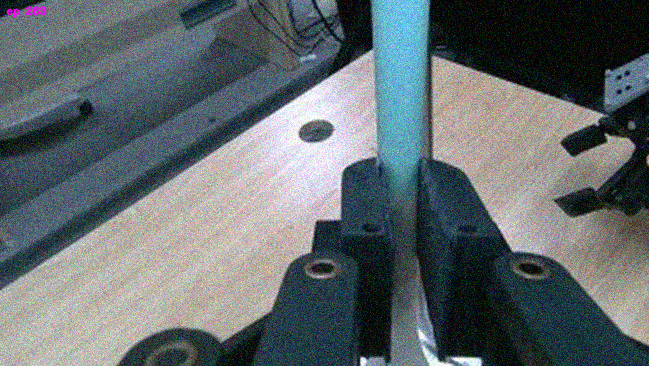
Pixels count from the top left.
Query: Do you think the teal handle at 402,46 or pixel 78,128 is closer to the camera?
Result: Between the teal handle at 402,46 and pixel 78,128, the one that comes first in depth is the teal handle at 402,46.
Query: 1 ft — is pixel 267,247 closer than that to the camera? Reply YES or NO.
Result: NO
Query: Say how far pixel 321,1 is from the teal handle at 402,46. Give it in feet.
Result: Pixel 321,1 and the teal handle at 402,46 sit about 8.1 ft from each other.
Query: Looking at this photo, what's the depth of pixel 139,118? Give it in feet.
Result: The depth of pixel 139,118 is 6.5 ft.
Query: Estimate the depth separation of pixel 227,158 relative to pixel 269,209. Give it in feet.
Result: The offset in depth of pixel 227,158 relative to pixel 269,209 is 0.3 ft.
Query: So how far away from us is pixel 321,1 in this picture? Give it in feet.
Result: The distance between the lens and pixel 321,1 is 7.8 ft.
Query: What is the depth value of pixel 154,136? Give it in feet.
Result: The image puts pixel 154,136 at a depth of 6.1 ft.
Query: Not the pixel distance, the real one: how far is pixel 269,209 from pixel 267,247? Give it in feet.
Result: The distance from pixel 269,209 to pixel 267,247 is 0.2 ft.
